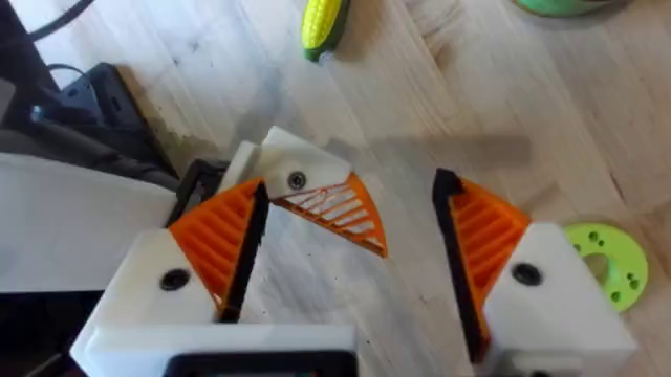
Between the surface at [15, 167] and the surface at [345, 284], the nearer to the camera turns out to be the surface at [15, 167].
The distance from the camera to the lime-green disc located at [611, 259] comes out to 35 centimetres.
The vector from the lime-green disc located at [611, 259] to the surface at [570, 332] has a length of 31 centimetres.
